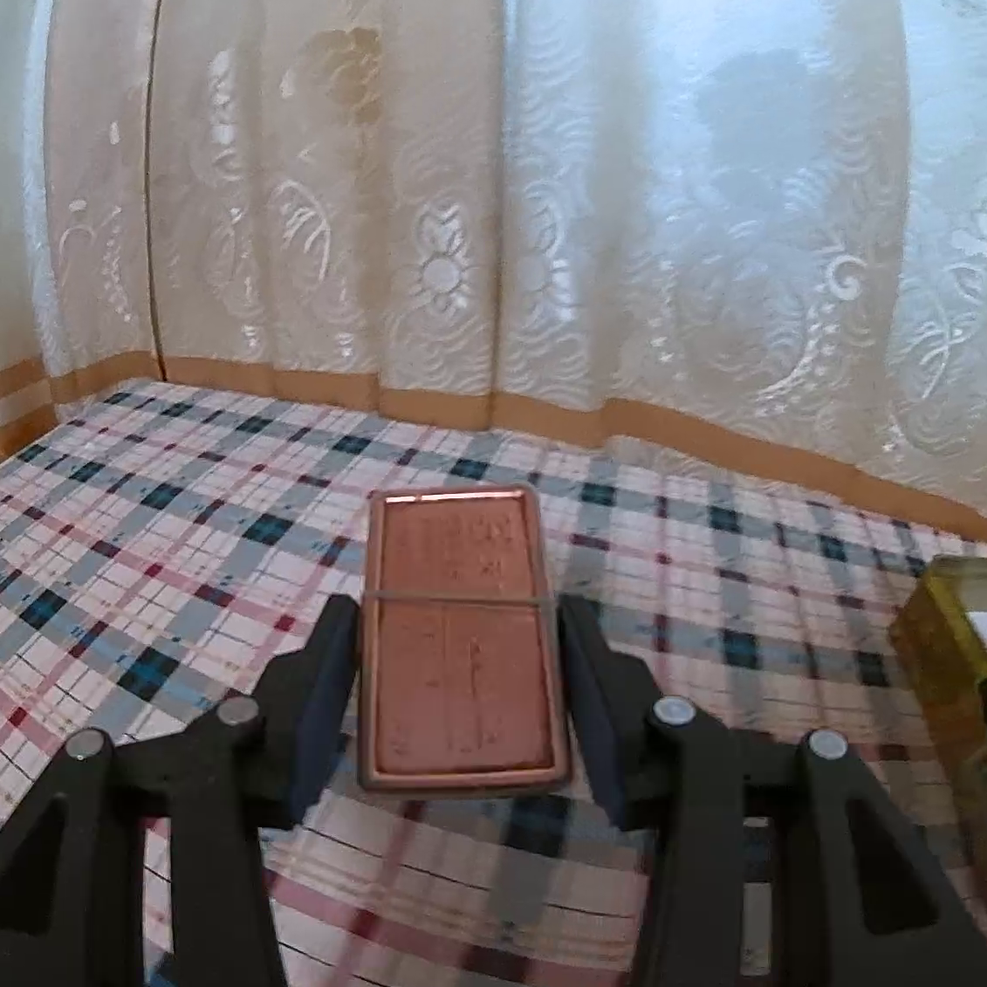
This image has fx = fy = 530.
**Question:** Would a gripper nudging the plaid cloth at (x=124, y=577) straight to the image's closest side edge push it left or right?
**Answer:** left

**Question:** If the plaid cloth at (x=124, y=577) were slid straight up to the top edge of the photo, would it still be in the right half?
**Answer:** no

